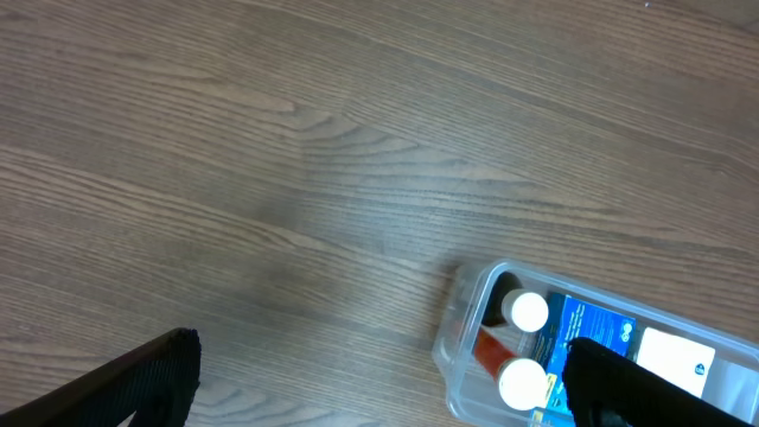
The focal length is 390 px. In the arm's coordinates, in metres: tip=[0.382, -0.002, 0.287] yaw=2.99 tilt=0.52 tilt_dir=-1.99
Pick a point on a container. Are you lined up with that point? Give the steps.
Container: pixel (478, 407)
Where the gripper would land: (337, 260)
Error right in the image ~ 0.120 m
Error up in the image ~ -0.122 m
Image right, in the arm's axes = (cos(yaw), sin(yaw)) = (cos(2.99), sin(2.99)) = (-0.989, 0.151)
Image up, in the arm's axes = (-sin(yaw), cos(yaw)) = (-0.151, -0.989)
Move = error right * image right + error up * image up = 0.120 * (-0.989, 0.151) + (-0.122) * (-0.151, -0.989) = (-0.100, 0.139) m
New position = tip + move = (0.382, -0.002) + (-0.100, 0.139) = (0.282, 0.137) m
Length of the move = sqrt((-0.100)**2 + 0.139**2) = 0.171 m
Lined up (within 0.02 m)? 0.171 >= 0.02, so no
